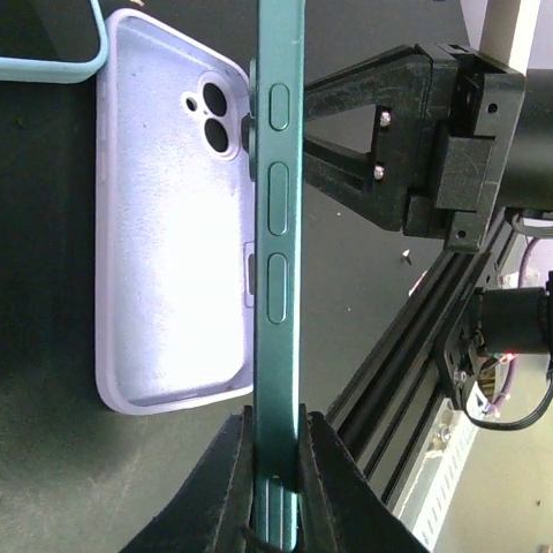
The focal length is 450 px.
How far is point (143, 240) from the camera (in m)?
0.173
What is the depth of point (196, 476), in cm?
6.5
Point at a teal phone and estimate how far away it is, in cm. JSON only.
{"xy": [277, 72], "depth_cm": 7.3}
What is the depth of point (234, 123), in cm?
21.6
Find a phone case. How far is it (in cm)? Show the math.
Pixel: (174, 198)
Edge pixels: (175, 30), (175, 409)
Size in pixels = 409 − 30 = 379 px
Actual size ≈ 15.4 cm
Depth = focal length × actual size / size in pixels = 450 × 15.4 / 379 = 18.3 cm
